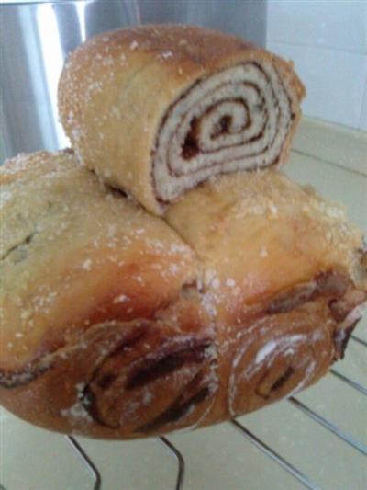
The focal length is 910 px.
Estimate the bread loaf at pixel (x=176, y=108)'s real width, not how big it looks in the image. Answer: 8.7 cm.
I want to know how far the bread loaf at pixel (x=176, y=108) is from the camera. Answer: 44.2 cm.
